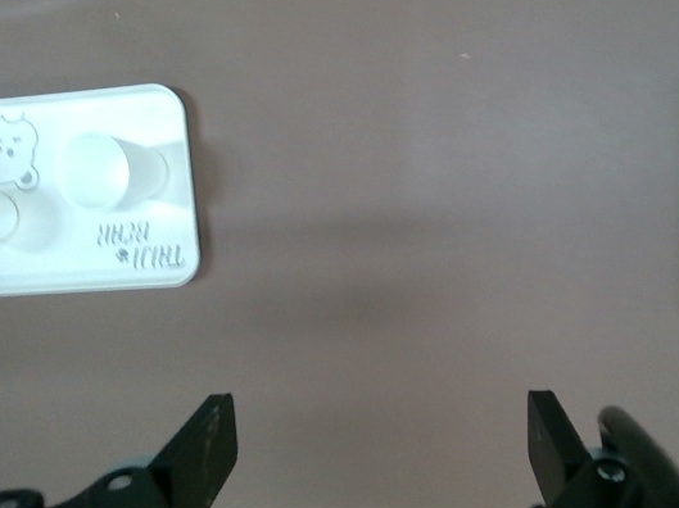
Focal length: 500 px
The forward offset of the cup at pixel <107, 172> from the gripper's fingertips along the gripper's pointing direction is 0.322 meters.
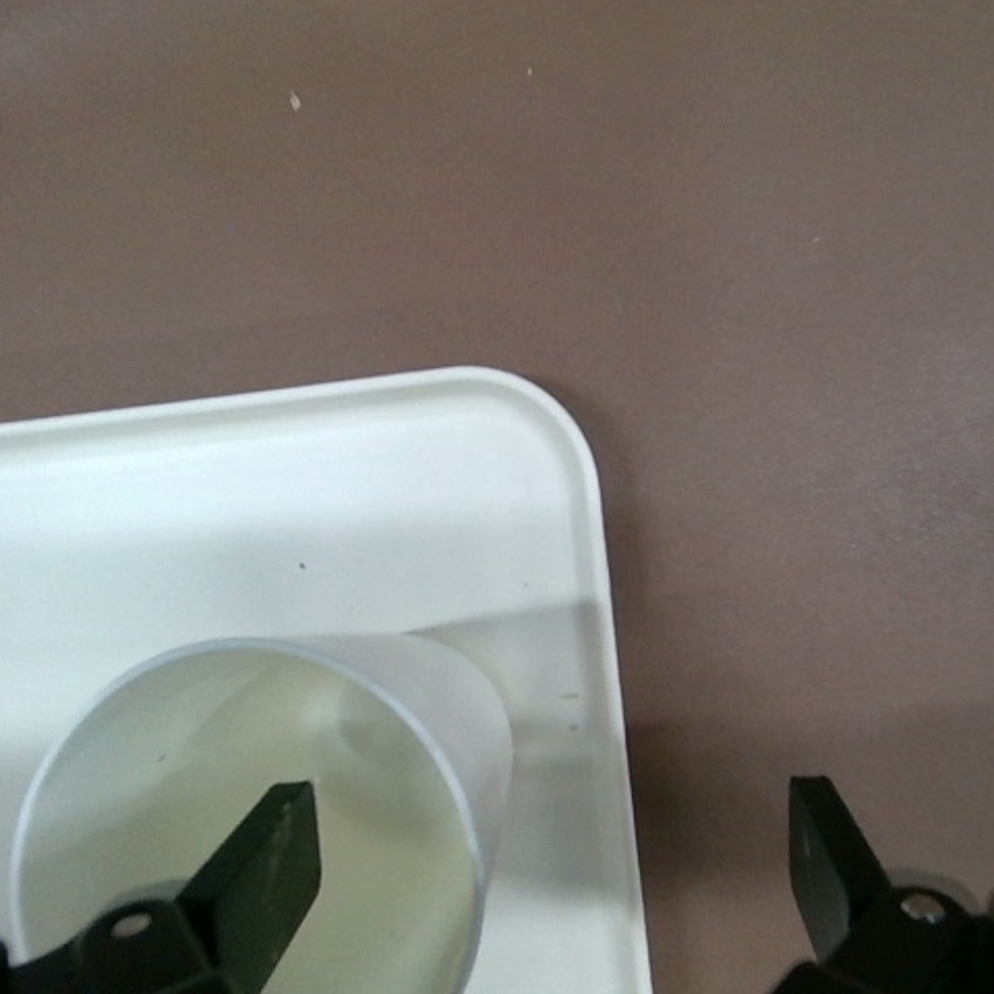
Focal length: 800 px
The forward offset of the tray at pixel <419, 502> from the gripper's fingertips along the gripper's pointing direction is 0.051 meters.
